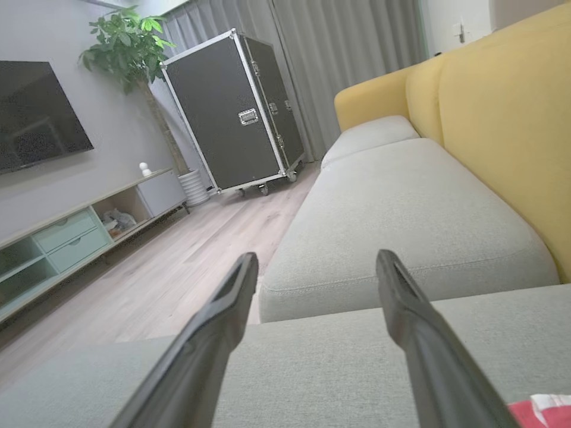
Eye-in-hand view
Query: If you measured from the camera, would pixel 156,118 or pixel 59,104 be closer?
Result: Pixel 59,104.
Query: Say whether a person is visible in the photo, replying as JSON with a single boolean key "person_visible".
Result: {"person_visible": false}
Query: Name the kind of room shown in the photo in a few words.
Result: A living room
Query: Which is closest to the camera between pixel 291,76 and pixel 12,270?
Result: Pixel 12,270.
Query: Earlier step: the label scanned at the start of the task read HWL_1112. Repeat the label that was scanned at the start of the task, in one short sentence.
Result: The scanned label was HWL_1112.
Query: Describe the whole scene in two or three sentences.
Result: A sofa with light grey cushions and a yellow backrest runs along the right side of a room with a pale wood-look floor. A large black case with metal edges and wheels stands near grey curtains, beside a tall potted plant. On the left, a screen is mounted on the wall above a long low cabinet, and two dark gripper fingers reach in from the bottom.
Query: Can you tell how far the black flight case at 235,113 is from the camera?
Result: Approximately 2.59 m.
